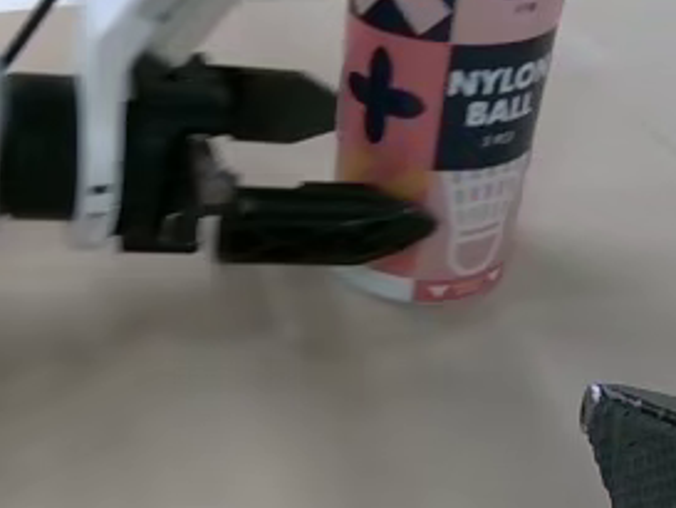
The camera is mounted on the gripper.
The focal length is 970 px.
Q1. What's the camera depth reading for the point at 206,360?
A1. About 295 millimeters

Q2. Give me the range from the camera to the point at 229,112.
A2. About 315 millimeters

Q3. What depth does the camera see the point at 330,162 at?
A3. About 405 millimeters

Q4. The point at 444,236: more than 500 millimeters from the lens or not? (Y/N)
A4. N

Q5. Report the point-to-point distance between the point at 444,236 and the point at 330,162.
A5. About 100 millimeters

Q6. Estimate the distance from the camera to the point at 360,286.
A6. About 333 millimeters

Q7. In this picture, how far from the camera is the point at 149,348?
A7. About 298 millimeters

Q8. Quick one: depth of the point at 548,372?
A8. About 302 millimeters

